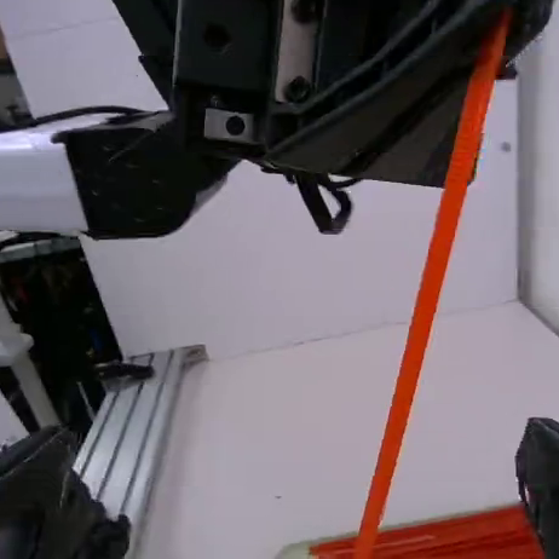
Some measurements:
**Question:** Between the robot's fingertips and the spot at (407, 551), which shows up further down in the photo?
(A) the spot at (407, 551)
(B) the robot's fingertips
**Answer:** (A) the spot at (407, 551)

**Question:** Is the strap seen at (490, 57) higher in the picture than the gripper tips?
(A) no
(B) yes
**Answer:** (B) yes

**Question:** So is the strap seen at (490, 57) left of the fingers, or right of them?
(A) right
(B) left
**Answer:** (A) right

